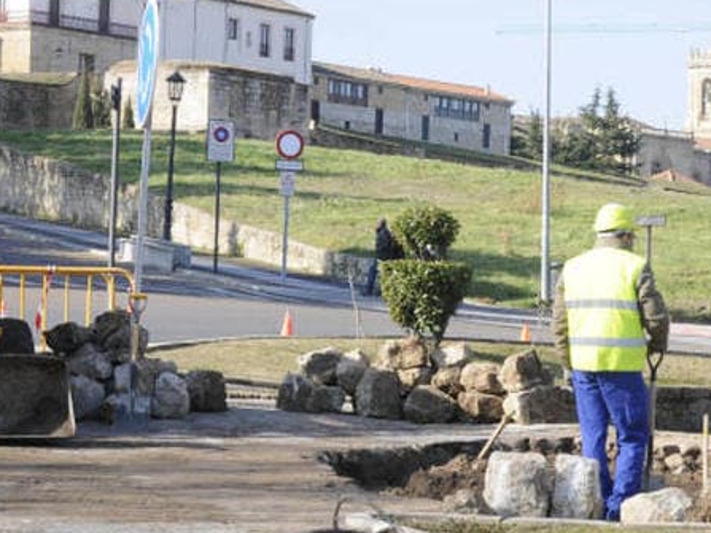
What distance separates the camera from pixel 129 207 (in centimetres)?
6253

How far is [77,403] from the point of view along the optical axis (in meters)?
17.9

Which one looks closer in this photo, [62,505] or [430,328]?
[62,505]

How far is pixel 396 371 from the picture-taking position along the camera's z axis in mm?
20882

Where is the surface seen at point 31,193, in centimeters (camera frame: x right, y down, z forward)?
(-1062, -241, 6758)

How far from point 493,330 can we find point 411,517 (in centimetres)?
2474

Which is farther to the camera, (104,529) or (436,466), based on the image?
(436,466)

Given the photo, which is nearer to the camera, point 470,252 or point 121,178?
point 470,252

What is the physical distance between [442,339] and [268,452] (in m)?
8.35

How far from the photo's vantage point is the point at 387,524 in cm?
1066

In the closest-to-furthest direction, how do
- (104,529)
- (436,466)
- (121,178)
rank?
(104,529) < (436,466) < (121,178)

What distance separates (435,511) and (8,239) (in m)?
39.0

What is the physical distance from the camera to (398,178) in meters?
73.5

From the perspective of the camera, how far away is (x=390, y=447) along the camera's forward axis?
17241mm

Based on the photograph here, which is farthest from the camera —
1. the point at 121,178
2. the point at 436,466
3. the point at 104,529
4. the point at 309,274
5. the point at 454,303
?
the point at 121,178

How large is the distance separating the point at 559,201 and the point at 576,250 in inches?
551

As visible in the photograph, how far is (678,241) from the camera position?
59.6 meters

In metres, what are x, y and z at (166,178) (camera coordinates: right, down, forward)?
(-5.88, -2.74, 63.74)

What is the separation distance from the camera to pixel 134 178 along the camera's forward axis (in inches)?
2637

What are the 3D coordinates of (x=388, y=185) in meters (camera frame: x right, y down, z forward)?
(1.20, -2.89, 71.46)

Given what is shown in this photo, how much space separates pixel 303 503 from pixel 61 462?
2.66 m

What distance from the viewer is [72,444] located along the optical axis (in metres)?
16.3

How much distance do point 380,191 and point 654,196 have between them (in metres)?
12.2
